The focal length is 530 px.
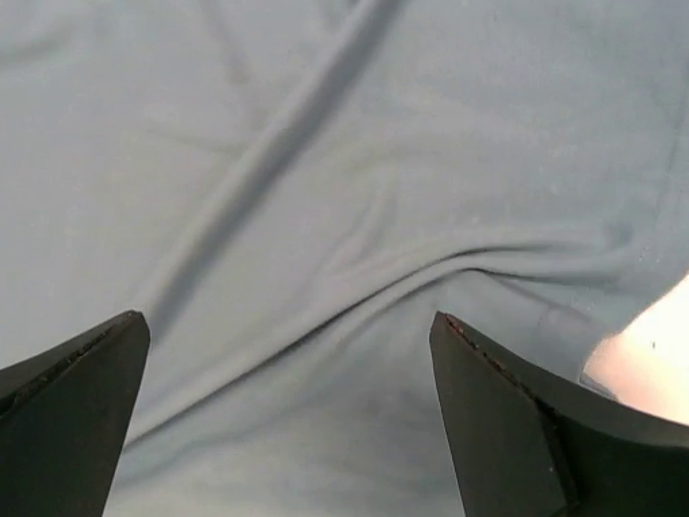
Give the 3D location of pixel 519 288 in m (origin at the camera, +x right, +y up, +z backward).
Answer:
(0.081, -0.014, -0.252)

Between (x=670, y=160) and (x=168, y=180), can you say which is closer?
(x=670, y=160)

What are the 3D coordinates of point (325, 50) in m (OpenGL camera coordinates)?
(-0.010, 0.107, -0.275)

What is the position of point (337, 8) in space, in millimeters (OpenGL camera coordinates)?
(-4, 128, -273)

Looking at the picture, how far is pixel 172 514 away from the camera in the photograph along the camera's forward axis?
302 millimetres

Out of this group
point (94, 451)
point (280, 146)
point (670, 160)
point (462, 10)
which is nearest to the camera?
point (94, 451)

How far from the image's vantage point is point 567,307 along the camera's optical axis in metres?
0.25

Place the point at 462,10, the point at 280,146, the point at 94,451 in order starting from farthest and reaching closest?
the point at 280,146 → the point at 462,10 → the point at 94,451

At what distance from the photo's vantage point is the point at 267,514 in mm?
286

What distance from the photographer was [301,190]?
0.28m

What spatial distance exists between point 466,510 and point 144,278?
0.786 ft

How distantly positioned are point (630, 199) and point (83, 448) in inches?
9.19

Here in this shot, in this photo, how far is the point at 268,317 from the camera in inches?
11.20

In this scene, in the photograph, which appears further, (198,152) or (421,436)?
(198,152)

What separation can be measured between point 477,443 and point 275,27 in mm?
243

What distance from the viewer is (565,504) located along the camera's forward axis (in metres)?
0.07

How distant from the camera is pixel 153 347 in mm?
304

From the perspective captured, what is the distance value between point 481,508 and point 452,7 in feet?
0.75

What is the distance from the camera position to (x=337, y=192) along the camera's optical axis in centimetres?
27.4

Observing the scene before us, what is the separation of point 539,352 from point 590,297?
0.03 m

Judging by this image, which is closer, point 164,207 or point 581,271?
point 581,271

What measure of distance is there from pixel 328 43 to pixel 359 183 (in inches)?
2.93

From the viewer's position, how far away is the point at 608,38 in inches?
9.51
